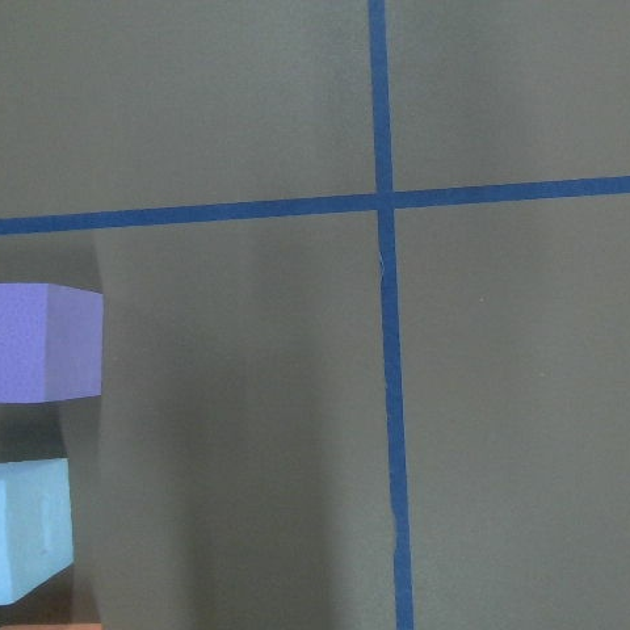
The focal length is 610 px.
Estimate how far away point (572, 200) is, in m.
0.36
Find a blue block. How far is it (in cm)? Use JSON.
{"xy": [5, 511], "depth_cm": 30.1}
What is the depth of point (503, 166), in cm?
35.9
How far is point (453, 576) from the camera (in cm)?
34.8
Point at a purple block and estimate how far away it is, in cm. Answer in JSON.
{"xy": [20, 341], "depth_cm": 30.4}
